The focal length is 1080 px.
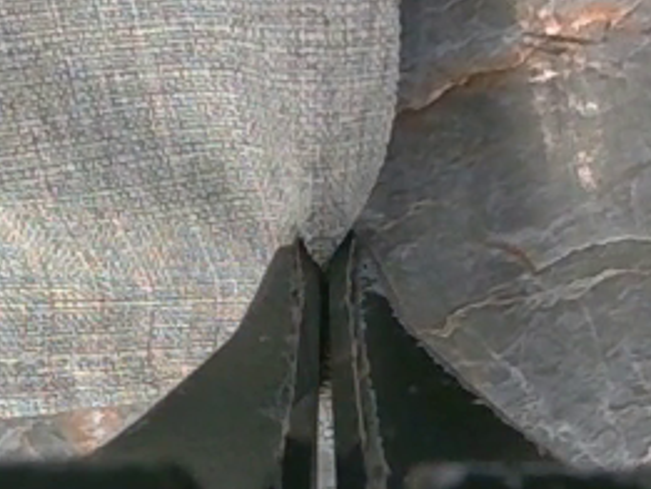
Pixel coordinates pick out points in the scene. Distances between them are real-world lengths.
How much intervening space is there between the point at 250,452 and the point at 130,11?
7.4 cm

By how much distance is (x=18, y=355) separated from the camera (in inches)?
6.49

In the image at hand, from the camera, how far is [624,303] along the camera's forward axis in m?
0.156

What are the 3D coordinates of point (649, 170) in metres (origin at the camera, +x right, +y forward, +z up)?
(0.044, 0.145, 0.010)

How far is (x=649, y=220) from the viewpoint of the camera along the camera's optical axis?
0.149 meters

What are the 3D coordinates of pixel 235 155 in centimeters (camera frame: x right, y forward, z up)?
(-1.2, 14.6, 1.2)

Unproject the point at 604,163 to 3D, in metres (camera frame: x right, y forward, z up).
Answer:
(0.038, 0.145, 0.011)

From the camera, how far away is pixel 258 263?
15.5 cm

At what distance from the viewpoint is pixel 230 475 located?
7.6 centimetres

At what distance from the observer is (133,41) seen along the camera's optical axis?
0.138m

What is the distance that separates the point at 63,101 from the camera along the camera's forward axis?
143mm

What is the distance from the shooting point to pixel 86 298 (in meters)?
0.159

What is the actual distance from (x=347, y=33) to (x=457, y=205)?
2.9cm

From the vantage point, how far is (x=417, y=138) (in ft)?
0.471
